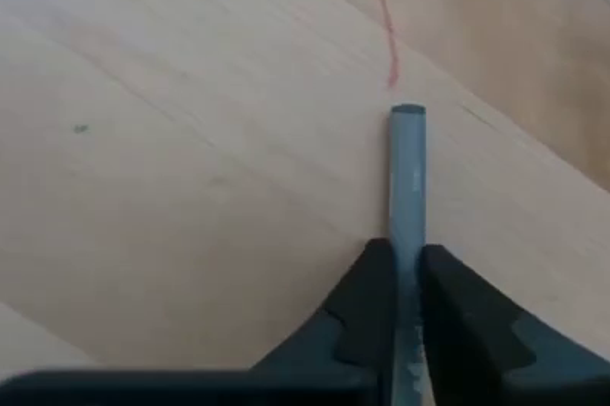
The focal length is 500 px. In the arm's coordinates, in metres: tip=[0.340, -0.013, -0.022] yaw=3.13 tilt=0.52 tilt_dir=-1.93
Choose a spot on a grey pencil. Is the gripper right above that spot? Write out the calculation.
Grey pencil: at (408, 180)
Where the gripper would land: (410, 262)
Error right in the picture ≈ -0.004 m
Error up in the picture ≈ 0.017 m
Picture right, in the arm's axes = (cos(yaw), sin(yaw)) = (cos(3.13), sin(3.13)) = (-1.000, 0.012)
Picture up, in the arm's axes = (-sin(yaw), cos(yaw)) = (-0.012, -1.000)
Move = error right * picture right + error up * picture up = -0.004 * (-1.000, 0.012) + 0.017 * (-0.012, -1.000) = (0.004, -0.017) m
New position = tip + move = (0.340, -0.013) + (0.004, -0.017) = (0.344, -0.030) m
Length of the move = sqrt(0.004^2 + (-0.017)^2) = 0.017 m
Lined up (within 0.02 m)? 0.017 < 0.02, so yes
